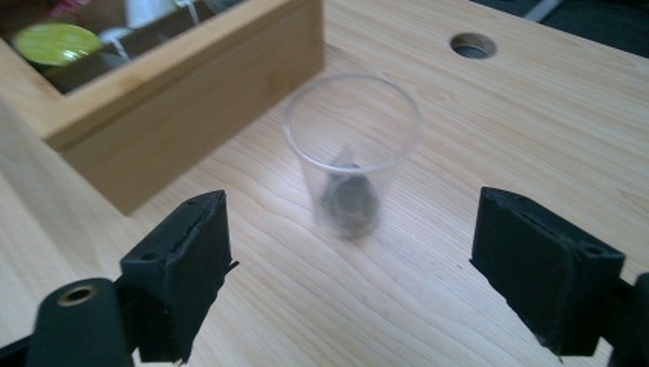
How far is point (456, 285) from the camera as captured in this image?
21.5 centimetres

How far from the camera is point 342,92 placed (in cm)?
19.3

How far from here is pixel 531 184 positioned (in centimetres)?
25.8

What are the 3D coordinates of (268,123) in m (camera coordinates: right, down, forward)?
(-0.050, -0.054, 0.300)

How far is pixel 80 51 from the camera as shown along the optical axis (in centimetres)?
25.7

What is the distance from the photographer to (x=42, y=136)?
0.582ft

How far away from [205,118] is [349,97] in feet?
0.402

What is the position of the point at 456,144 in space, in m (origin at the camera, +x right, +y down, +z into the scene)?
(0.113, -0.033, 0.282)

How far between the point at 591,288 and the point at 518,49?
370mm

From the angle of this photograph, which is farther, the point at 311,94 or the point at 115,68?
the point at 115,68

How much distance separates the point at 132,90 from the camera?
200 mm

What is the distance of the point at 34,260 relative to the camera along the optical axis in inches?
9.05

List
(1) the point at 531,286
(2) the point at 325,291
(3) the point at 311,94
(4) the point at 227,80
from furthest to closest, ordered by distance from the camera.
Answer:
(4) the point at 227,80 > (2) the point at 325,291 > (3) the point at 311,94 > (1) the point at 531,286

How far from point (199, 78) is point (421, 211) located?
0.186 meters

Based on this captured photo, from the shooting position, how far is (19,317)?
8.24 inches

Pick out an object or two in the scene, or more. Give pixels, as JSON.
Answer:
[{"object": "cup", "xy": [351, 155]}]

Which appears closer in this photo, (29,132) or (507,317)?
(507,317)

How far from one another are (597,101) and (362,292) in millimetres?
288
